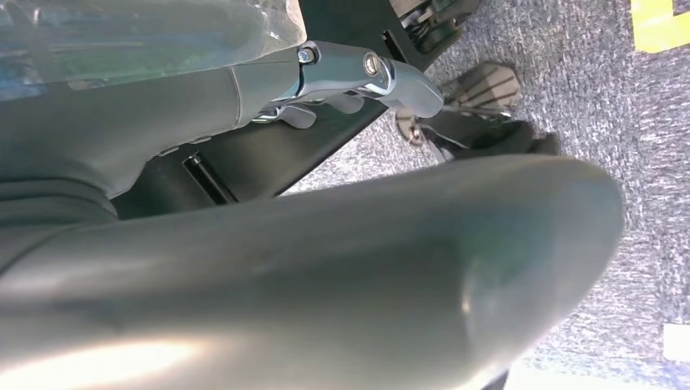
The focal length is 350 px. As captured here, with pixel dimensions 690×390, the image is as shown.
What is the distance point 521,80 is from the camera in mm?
506

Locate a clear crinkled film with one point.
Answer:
(147, 33)
